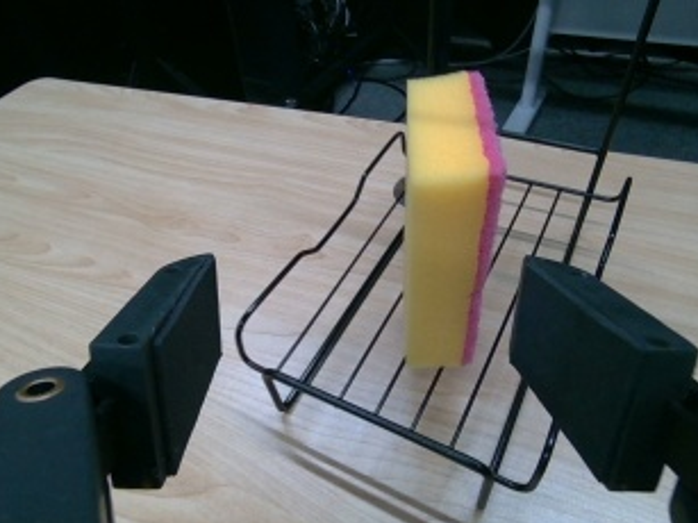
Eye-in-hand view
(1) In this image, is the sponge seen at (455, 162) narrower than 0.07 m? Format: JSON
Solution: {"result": true}
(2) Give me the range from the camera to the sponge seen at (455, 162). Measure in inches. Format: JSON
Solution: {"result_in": 6.2}
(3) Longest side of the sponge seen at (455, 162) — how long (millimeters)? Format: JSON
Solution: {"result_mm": 124}
